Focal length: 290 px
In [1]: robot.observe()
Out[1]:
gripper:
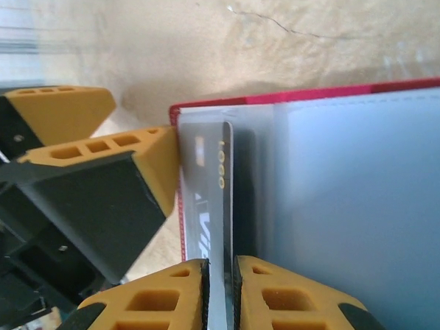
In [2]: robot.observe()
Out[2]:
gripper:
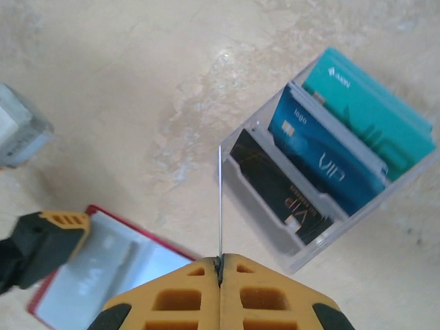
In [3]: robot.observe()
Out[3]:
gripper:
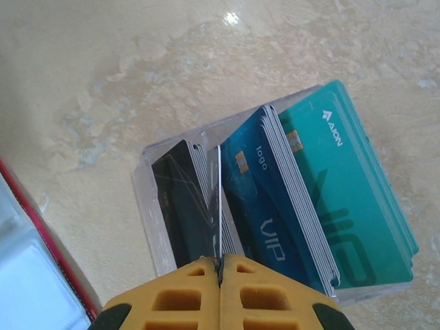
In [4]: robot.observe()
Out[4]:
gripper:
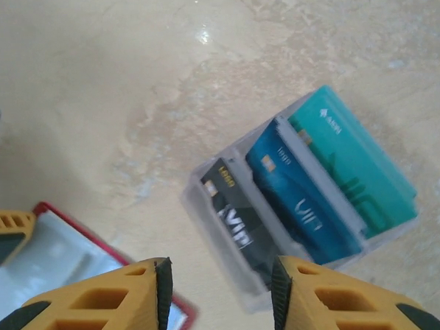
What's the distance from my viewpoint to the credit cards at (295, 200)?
The depth is 181 millimetres.

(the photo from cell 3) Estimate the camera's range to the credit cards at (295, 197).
Roughly 127 millimetres from the viewpoint.

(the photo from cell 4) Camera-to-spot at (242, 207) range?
Approximately 190 millimetres.

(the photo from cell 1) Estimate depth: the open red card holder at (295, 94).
About 79 millimetres.

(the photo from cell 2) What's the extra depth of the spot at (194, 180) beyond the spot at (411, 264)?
The spot at (194, 180) is 56 millimetres farther back.

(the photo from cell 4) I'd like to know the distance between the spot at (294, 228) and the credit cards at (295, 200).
It comes to 18 millimetres.

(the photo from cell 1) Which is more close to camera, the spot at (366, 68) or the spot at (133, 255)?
Should be the spot at (366, 68).

